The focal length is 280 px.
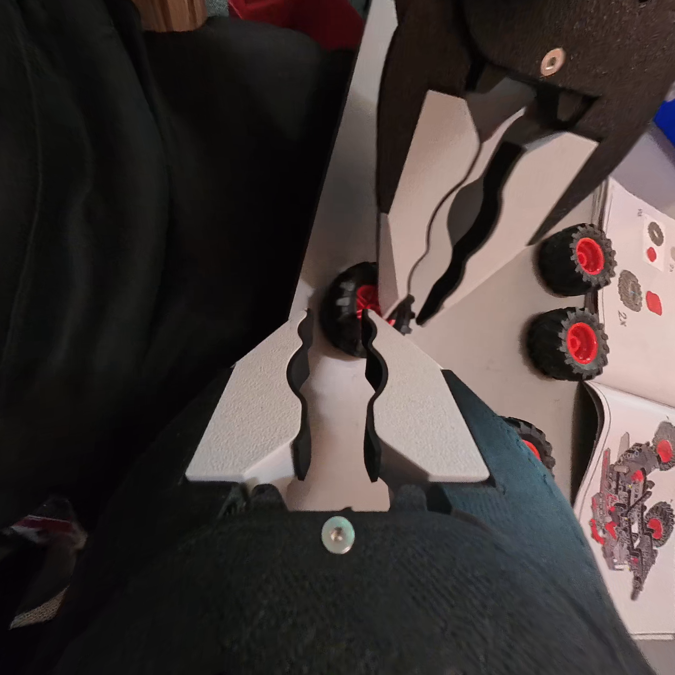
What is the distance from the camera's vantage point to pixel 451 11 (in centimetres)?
8.1

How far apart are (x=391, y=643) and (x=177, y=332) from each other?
0.676ft

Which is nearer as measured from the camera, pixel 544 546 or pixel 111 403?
pixel 544 546

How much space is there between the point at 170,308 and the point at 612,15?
0.239m

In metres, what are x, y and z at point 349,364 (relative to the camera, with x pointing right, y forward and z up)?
(0.008, 0.181, -0.017)

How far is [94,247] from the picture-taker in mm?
159

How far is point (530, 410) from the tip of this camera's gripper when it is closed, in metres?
0.178

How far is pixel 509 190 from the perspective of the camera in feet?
0.366

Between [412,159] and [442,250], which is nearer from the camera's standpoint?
[412,159]

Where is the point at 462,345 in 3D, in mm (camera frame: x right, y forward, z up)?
(91, 208, -6)

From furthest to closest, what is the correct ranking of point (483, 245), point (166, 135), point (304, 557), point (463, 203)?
point (166, 135) → point (463, 203) → point (483, 245) → point (304, 557)

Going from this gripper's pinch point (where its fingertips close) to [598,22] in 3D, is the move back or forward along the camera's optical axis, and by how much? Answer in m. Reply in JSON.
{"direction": "back", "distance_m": 0.073}

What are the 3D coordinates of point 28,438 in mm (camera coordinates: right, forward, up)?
(-153, 141, -50)

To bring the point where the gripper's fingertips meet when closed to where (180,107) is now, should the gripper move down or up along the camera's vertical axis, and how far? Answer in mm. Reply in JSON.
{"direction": "up", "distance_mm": 162}

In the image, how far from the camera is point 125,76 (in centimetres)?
17.7

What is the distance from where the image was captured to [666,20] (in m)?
0.079

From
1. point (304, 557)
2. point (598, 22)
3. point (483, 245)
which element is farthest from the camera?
point (483, 245)

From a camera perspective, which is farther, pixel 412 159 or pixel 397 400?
pixel 412 159

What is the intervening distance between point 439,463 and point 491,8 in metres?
0.122

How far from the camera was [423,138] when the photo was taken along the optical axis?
0.100 m

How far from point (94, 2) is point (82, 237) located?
0.480 feet

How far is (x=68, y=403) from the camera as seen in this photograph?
5.94 inches

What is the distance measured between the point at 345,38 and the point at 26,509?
1.153 meters

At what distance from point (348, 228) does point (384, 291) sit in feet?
0.224

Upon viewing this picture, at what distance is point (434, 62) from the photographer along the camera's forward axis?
8.8 cm

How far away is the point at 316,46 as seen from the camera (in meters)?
0.269

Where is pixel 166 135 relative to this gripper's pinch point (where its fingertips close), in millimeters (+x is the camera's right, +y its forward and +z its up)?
(-125, 55, 134)
